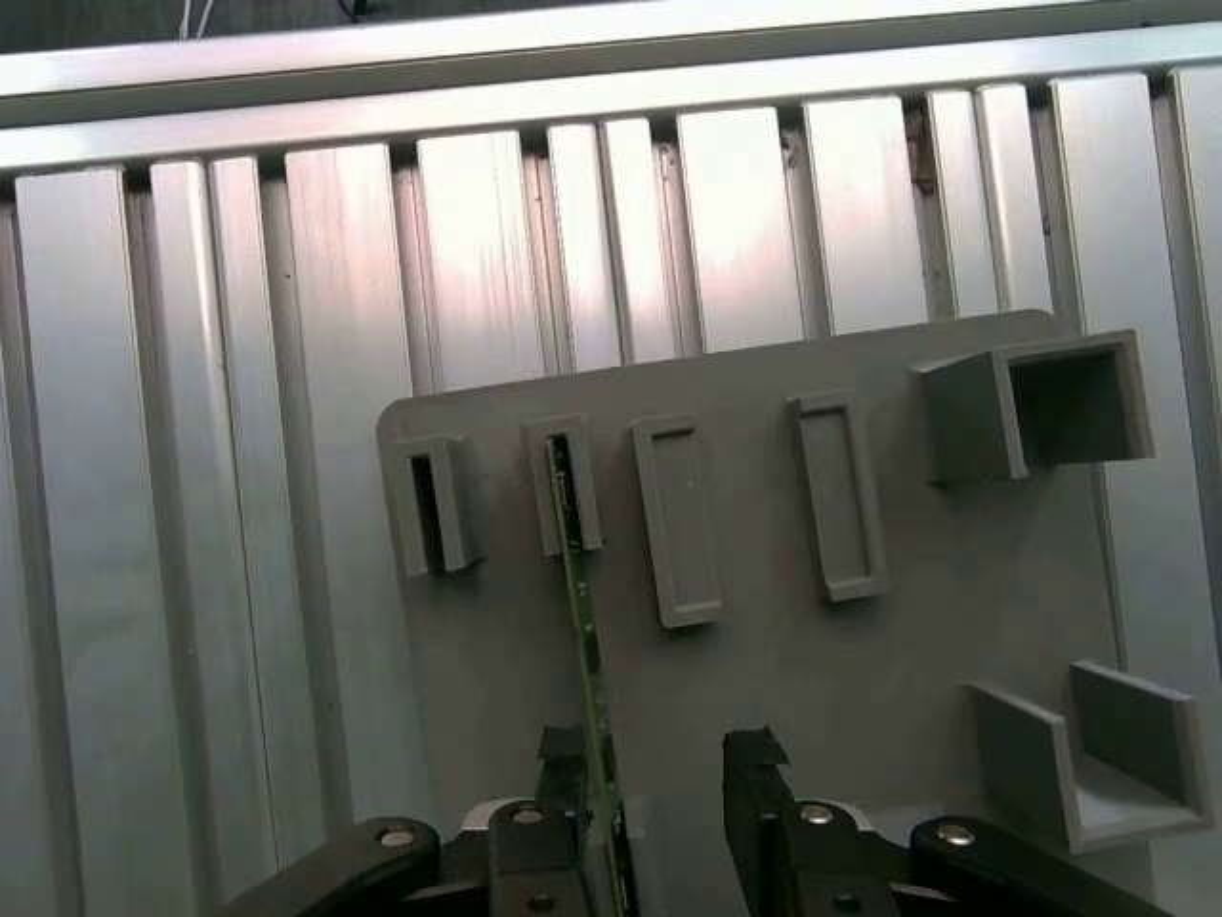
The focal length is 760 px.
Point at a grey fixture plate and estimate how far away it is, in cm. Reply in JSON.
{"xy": [990, 597], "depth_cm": 22.3}
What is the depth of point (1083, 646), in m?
0.22
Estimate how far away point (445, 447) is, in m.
0.20
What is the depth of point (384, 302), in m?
0.23
